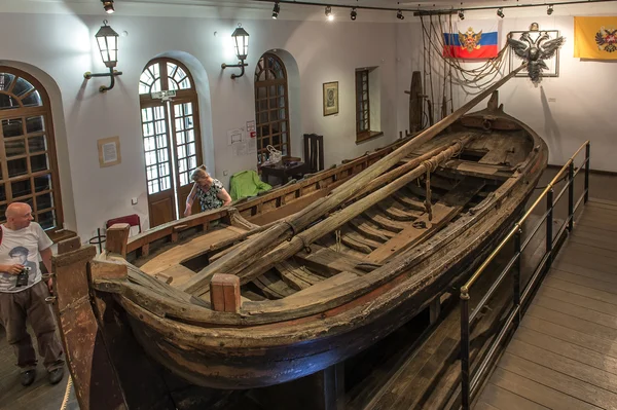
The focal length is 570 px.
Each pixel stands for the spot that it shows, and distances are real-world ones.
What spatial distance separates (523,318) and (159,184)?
5.48 metres

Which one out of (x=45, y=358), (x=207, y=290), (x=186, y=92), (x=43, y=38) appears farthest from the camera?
(x=186, y=92)

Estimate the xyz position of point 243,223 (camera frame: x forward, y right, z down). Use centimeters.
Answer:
(531, -60, 17)

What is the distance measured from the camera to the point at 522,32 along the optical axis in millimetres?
10883

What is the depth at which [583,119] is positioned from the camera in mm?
10531

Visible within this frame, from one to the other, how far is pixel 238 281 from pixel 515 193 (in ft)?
12.3

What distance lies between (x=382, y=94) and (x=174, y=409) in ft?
33.0

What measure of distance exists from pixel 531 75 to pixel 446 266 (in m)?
8.00

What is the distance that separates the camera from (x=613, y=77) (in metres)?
10.0

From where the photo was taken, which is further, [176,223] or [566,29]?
[566,29]

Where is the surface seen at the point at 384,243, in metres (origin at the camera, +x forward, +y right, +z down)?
(5.28, 0.70, 0.35)

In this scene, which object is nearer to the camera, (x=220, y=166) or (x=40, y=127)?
(x=40, y=127)

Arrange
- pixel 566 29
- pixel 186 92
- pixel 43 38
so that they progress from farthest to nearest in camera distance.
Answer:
pixel 566 29
pixel 186 92
pixel 43 38

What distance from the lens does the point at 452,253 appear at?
14.4 feet

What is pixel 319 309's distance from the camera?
326 cm

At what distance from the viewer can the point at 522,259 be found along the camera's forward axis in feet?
20.7

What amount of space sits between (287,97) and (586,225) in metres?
5.69

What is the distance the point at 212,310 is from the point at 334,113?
8399mm

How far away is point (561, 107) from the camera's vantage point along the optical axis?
1073 centimetres

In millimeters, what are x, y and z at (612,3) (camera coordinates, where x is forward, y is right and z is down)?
(9805, 5188, -3441)

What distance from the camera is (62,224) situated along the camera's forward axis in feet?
22.4

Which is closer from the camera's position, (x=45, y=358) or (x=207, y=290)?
(x=207, y=290)

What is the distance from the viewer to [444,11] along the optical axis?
11836mm
